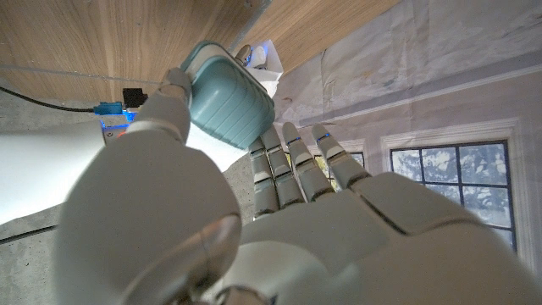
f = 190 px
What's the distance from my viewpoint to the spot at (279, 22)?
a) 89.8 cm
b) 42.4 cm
b
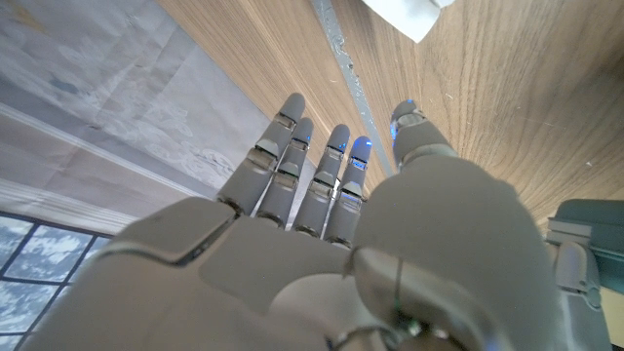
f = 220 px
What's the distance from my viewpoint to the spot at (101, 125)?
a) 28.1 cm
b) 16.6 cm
a
